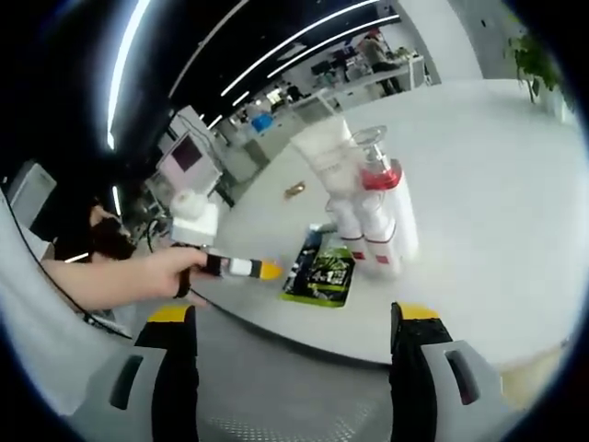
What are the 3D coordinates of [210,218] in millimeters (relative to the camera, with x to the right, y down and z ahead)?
(-114, -4, 256)

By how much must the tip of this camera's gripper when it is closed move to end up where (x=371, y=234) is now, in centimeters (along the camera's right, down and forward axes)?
(6.3, -4.3, 4.4)

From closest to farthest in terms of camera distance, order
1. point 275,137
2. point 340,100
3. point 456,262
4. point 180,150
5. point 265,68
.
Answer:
point 456,262, point 180,150, point 340,100, point 275,137, point 265,68

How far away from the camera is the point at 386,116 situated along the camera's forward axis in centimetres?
62.5

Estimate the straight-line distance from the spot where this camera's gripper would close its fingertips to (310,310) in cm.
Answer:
14.2

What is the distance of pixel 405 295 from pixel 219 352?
312 millimetres

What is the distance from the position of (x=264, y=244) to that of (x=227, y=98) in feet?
18.763

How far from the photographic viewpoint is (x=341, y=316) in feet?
0.719

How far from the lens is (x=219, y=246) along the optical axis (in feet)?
1.945

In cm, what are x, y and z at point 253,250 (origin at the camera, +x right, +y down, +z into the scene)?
(-9.2, 6.9, 45.6)

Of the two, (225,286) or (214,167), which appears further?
(214,167)

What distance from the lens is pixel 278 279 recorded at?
33.4 cm

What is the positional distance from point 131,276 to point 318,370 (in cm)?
25.5

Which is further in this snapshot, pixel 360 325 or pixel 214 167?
pixel 214 167

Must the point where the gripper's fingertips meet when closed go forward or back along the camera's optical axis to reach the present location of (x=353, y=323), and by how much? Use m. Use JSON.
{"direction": "forward", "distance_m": 0.075}

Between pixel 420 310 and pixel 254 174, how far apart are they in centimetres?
407.1

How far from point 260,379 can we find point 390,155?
52.3 cm

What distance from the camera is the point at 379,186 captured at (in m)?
0.162

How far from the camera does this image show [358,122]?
2.399 ft

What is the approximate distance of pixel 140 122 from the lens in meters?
0.541

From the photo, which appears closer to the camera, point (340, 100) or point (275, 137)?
point (340, 100)

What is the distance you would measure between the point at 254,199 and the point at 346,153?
22.28 inches

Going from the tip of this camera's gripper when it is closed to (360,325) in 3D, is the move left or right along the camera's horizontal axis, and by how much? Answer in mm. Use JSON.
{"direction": "right", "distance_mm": 69}

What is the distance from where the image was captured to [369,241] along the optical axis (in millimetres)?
180

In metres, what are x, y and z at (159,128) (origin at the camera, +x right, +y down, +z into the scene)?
(-0.486, -0.341, 0.534)

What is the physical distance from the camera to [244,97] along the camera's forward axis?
4631mm

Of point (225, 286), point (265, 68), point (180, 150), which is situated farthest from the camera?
point (265, 68)
